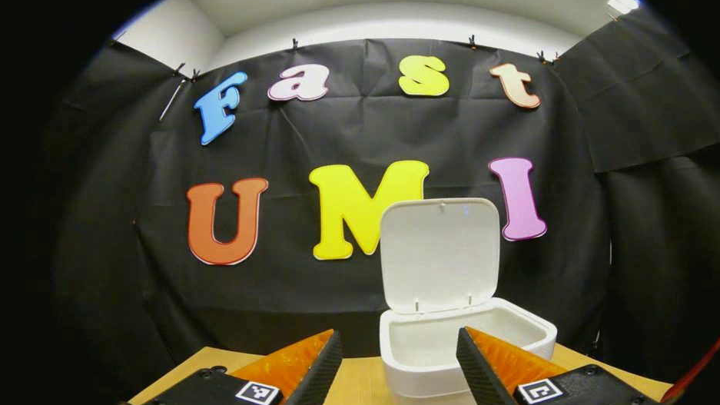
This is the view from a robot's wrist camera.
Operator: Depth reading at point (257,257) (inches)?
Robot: 25.6 in
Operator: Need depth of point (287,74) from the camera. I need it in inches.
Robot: 33.1 in
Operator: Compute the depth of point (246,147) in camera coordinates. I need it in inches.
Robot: 29.7 in
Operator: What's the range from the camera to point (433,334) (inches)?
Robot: 12.3 in
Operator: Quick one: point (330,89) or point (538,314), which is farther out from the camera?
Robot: Point (330,89)
